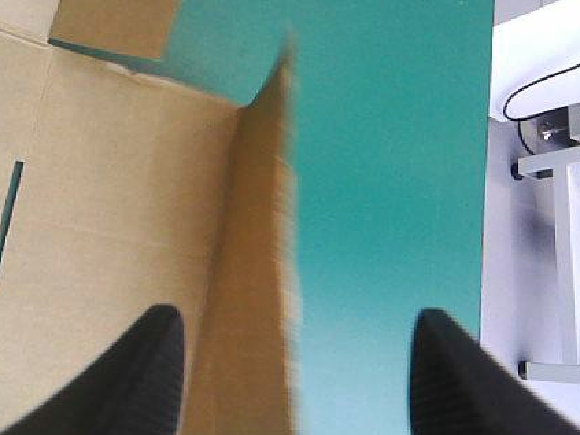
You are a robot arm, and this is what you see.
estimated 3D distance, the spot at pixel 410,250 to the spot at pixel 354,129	90 millimetres
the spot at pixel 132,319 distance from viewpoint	334 millimetres
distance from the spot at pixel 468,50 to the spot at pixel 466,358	458 millimetres
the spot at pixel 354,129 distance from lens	440 millimetres
